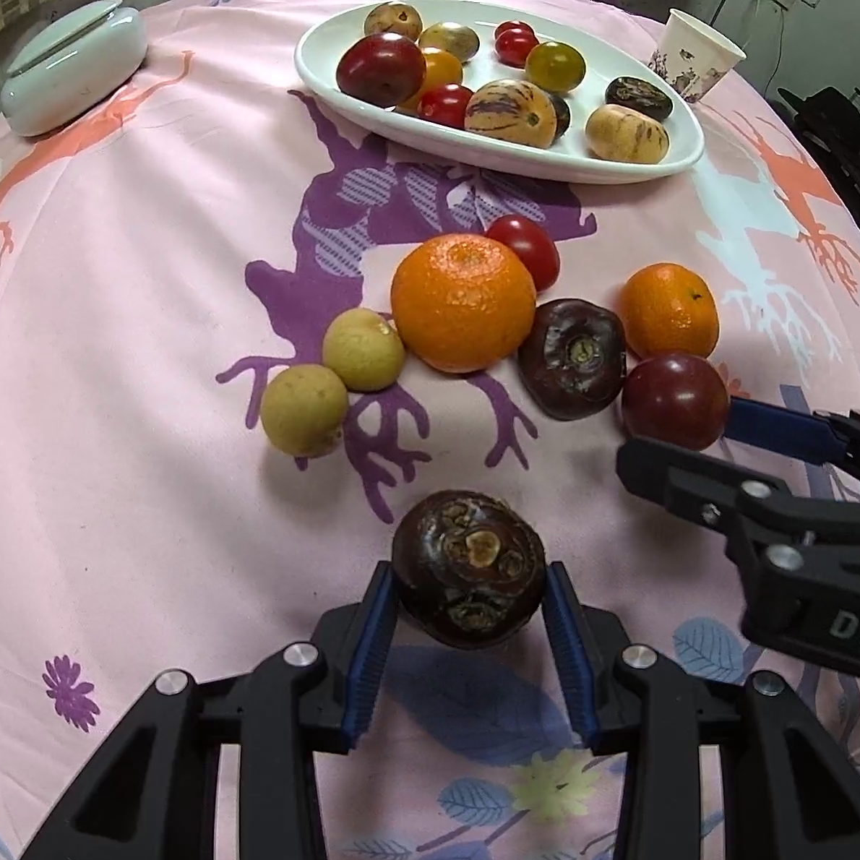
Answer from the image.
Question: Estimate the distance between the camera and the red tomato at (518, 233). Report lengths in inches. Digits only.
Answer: 6

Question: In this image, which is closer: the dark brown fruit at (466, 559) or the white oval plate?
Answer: dark brown fruit

